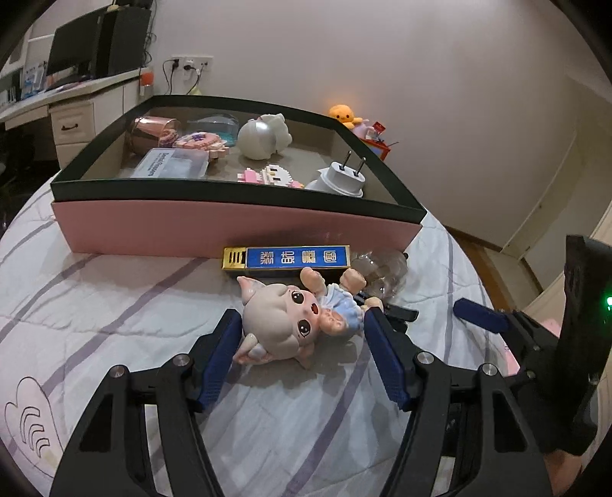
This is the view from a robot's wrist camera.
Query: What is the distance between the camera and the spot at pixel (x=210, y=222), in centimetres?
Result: Around 13.1 cm.
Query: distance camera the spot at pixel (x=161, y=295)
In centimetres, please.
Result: Its depth is about 12.2 cm.
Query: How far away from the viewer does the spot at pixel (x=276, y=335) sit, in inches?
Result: Looks like 4.0 in.
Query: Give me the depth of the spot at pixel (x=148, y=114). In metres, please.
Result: Roughly 0.223 m from the viewpoint.
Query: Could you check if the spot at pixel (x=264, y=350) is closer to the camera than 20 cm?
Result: yes
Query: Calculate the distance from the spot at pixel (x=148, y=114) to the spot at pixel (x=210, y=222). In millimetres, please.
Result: I'd say 241 mm.
